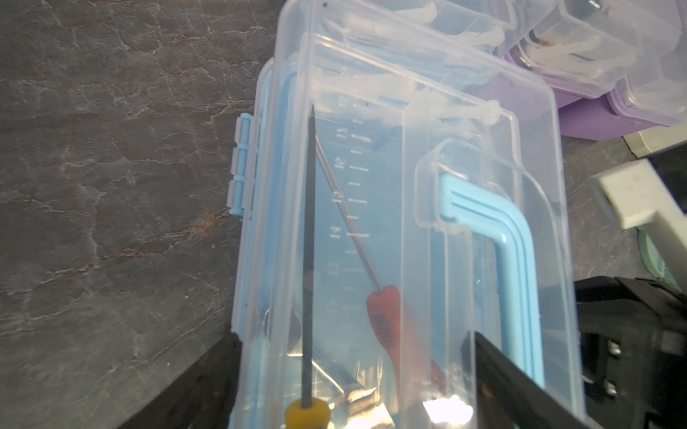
[INFO] tool-frame planar TCP move to the lid at (595, 39): 0.20 metres to the right, 0.12 metres up.
[INFO] fingertips to the lid at (595, 39) along approach axis: 0.17 metres.
